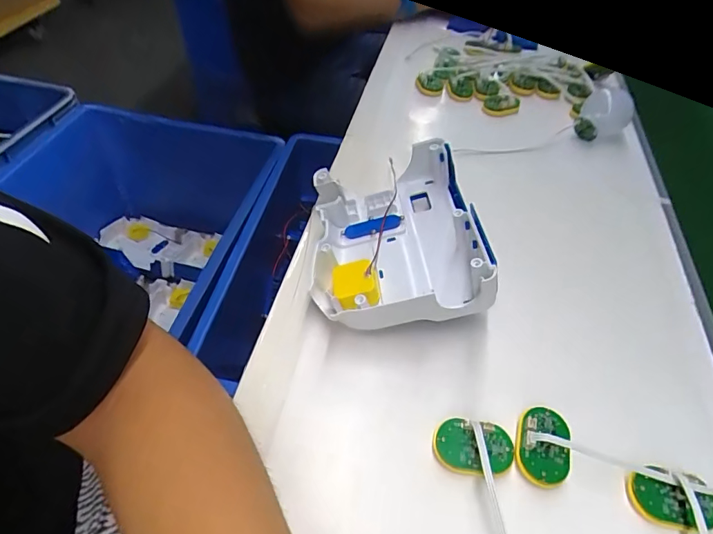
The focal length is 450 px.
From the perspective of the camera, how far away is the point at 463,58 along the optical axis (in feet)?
2.231

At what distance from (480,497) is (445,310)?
13.3 centimetres

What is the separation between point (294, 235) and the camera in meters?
0.859

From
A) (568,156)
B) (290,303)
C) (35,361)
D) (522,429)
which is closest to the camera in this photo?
(35,361)

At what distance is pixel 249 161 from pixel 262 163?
0.089ft

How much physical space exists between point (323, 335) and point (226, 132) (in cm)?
61.8

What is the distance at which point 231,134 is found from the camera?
2.808ft

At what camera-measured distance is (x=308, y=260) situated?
1.315 feet

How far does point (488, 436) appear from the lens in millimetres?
315

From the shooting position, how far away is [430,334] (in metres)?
0.375

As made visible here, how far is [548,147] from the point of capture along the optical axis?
0.593 m

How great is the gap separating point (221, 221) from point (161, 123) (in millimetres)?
230

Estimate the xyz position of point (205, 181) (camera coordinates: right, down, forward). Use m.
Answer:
(-0.319, -0.182, 0.953)

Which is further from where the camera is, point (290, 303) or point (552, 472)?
point (290, 303)

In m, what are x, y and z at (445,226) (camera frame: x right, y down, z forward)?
(0.092, -0.042, 0.469)

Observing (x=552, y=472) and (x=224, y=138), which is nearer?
(x=552, y=472)

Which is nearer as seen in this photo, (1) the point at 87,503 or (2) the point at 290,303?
(2) the point at 290,303

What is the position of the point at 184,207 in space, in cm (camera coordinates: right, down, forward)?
(-38.5, -13.3, 100.5)

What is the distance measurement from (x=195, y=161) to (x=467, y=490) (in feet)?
2.761

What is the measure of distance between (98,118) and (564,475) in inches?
38.78

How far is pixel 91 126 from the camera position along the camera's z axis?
0.915m

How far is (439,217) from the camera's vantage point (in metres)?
0.462

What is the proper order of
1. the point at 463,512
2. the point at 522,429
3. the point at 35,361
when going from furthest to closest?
1. the point at 522,429
2. the point at 463,512
3. the point at 35,361
